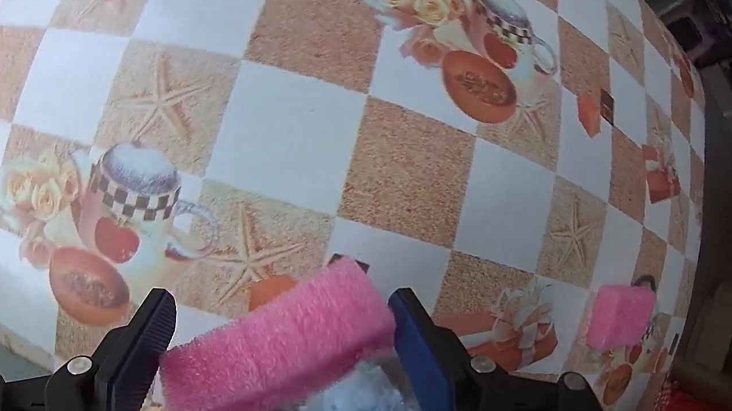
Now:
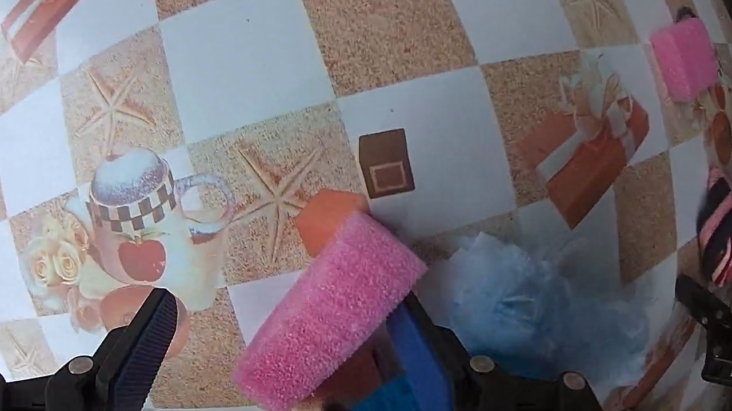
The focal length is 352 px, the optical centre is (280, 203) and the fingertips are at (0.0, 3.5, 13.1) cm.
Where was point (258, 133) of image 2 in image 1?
[264, 206]
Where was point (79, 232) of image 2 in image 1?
[72, 182]
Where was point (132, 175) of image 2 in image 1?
[146, 169]
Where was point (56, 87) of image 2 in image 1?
[122, 46]
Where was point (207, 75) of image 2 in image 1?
[253, 134]
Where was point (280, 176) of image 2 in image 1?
[261, 247]
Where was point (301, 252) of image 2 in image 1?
[244, 308]
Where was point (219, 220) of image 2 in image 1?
[196, 251]
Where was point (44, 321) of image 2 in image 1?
out of view
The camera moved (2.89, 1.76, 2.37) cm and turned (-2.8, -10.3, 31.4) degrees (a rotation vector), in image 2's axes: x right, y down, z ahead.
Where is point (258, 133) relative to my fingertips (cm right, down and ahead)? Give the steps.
Same point in image 1: (264, 206)
Lens distortion: small
Without the rotation = (264, 206) rotated by (2.8, 10.3, -31.4) degrees = (324, 180)
Shift in x = 324 - 258 = 66 px
Pixels from centre = 324 - 280 = 44 px
Depth = (focal length * move right - pixels from centre * move ahead) / shift = (352 * 2.89 - 44 * 2.37) / 66 = (1017.28 - 104.28) / 66 = 913 / 66 = 13.8 cm
Right of the camera = (x - centre x) * depth / focal length = (258 - 280) * 13.8 / 352 = -0.9 cm
Down from the camera = (y - centre y) * depth / focal length = (133 - 203) * 13.8 / 352 = -2.7 cm
From the fingertips = (right, down, depth) - fingertips = (-0.9, -2.7, 13.8) - (0.0, 3.5, 13.1) = (-0.9, -6.2, 0.7) cm
Would the fingertips close on that exact spot? no
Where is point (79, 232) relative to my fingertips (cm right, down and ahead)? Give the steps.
Same point in image 1: (72, 182)
Lens distortion: significant, but it mostly cancels in the depth
Without the rotation = (72, 182) rotated by (2.8, 10.3, -31.4) degrees = (161, 254)
Shift in x = 161 - 79 = 82 px
Pixels from centre = 161 - 280 = -119 px
Depth = (focal length * move right - pixels from centre * move ahead) / shift = (352 * 2.89 - (-119) * 2.37) / 82 = (1017.28 - (-282.03)) / 82 = 1299.31 / 82 = 15.8 cm
Right of the camera ≈ -10.2 cm
Down from the camera ≈ 1.5 cm
From the fingertips = (right, down, depth) - fingertips = (-10.2, 1.5, 15.8) - (0.0, 3.5, 13.1) = (-10.2, -2.0, 2.7) cm
Would the fingertips close on that exact spot? no
